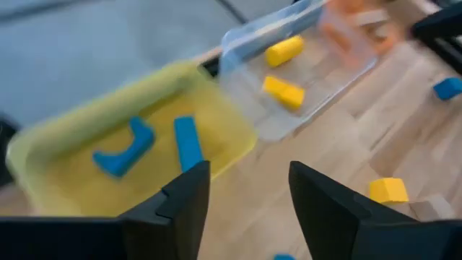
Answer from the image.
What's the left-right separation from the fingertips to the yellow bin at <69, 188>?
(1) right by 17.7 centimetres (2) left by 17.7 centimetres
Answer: 2
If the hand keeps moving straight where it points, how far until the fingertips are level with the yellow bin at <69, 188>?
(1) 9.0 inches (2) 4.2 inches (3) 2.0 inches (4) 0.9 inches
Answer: 2
